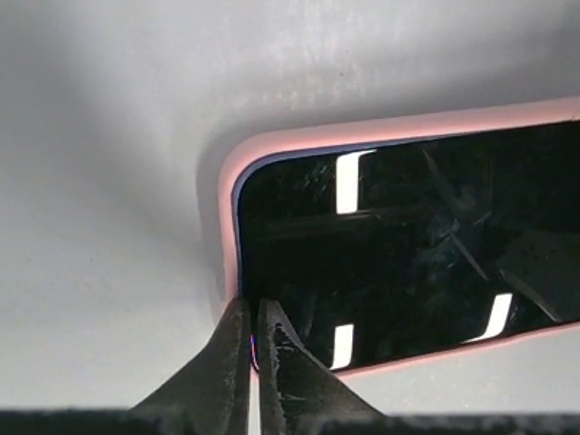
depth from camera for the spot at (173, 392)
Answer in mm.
about 86 mm
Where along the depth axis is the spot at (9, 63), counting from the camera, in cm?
about 12.0 cm
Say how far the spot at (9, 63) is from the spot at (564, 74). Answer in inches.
about 5.6 in
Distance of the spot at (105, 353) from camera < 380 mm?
yes
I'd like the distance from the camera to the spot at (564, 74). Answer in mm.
about 163 mm
